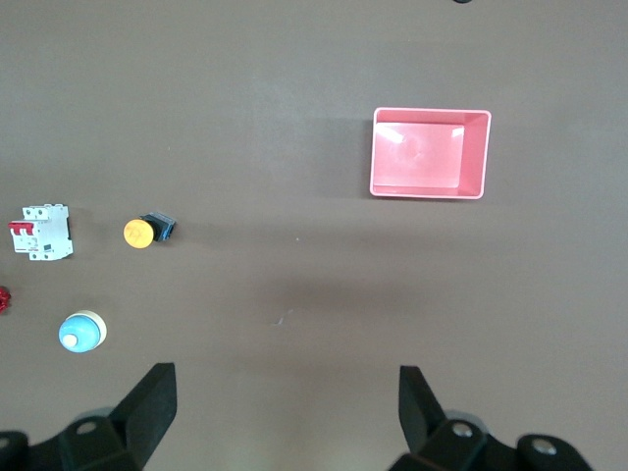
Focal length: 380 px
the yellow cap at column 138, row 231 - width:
3.9 cm
